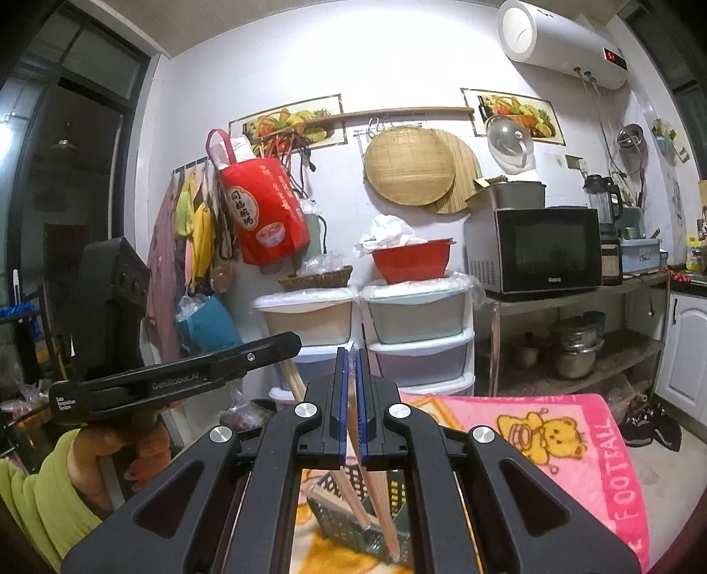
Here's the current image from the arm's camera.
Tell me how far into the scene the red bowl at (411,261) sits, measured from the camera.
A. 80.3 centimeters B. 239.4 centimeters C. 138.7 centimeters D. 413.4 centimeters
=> A
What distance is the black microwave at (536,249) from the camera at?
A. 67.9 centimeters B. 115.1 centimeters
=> A
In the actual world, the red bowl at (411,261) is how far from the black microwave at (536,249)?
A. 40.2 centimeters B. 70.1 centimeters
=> A
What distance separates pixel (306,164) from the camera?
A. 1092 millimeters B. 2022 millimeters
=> A
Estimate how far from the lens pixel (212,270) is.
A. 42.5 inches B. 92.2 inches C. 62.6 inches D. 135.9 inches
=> A
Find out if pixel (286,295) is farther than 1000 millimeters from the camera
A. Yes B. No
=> B
